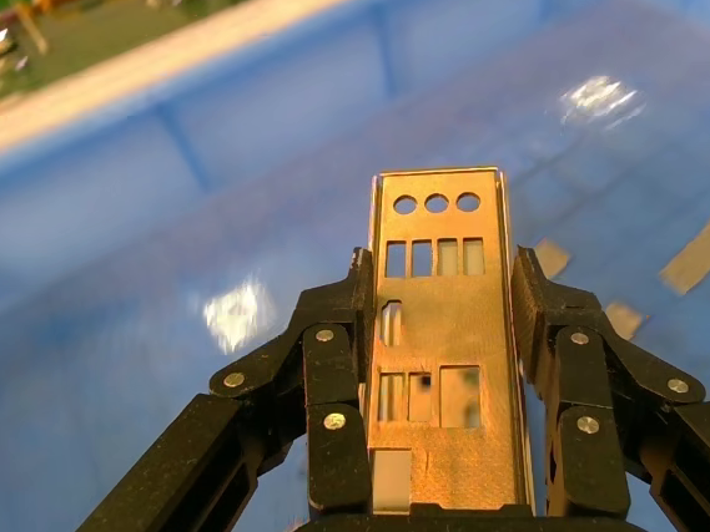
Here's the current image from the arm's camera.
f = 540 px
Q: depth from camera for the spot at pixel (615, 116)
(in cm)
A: That's 30.3 centimeters.
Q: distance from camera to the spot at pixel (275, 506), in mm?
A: 211 millimeters.
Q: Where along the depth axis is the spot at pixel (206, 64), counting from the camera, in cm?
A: Depth: 29.5 centimeters.
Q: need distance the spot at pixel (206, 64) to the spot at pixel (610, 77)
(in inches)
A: It's about 9.4 inches.
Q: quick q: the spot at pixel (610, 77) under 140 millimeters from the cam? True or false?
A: false
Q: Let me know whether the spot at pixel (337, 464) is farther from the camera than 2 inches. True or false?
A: true
